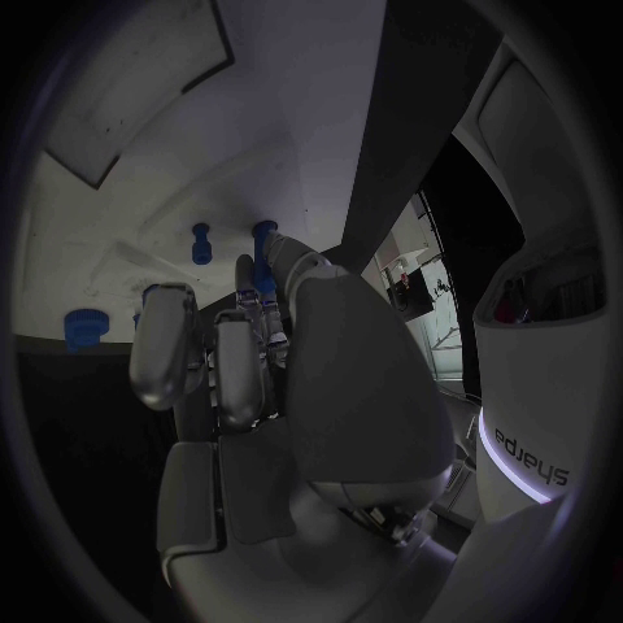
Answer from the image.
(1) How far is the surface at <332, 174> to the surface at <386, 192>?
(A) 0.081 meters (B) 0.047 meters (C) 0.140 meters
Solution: A
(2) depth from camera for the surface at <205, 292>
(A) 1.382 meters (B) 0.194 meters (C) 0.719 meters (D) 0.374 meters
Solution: B
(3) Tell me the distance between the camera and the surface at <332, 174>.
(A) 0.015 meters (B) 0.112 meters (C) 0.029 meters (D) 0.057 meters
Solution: B
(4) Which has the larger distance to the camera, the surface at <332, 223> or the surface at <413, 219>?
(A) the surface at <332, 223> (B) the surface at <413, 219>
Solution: B
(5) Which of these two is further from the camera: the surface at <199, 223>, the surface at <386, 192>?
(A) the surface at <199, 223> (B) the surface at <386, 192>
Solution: B
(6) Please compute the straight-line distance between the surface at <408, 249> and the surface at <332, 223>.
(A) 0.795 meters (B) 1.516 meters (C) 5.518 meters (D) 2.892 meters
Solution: B
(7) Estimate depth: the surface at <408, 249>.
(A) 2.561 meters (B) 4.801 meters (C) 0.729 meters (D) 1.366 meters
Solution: D
